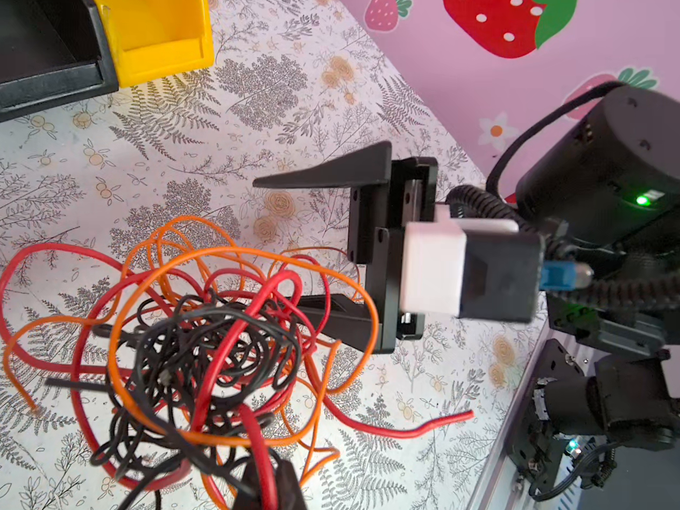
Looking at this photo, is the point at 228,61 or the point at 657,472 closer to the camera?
the point at 228,61

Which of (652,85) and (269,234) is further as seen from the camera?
(652,85)

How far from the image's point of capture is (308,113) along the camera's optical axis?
1.671ft

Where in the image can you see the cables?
(206, 346)

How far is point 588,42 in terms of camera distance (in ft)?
1.936

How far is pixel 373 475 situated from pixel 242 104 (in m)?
0.425

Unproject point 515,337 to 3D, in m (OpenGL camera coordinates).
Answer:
(0.240, -0.111, -0.565)

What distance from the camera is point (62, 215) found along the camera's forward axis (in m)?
0.285

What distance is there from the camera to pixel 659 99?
213mm

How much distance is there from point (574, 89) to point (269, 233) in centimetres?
51.4

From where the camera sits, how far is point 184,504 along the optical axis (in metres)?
0.262

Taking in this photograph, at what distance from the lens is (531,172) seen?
23.6cm

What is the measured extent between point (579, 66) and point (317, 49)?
376mm

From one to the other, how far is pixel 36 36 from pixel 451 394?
0.591m

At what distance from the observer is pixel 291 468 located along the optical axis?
86 mm

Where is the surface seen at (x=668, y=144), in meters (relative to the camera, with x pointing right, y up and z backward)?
(0.143, 0.046, -0.197)

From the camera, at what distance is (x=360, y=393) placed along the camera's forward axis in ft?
1.279

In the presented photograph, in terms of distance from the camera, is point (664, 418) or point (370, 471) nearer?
point (370, 471)
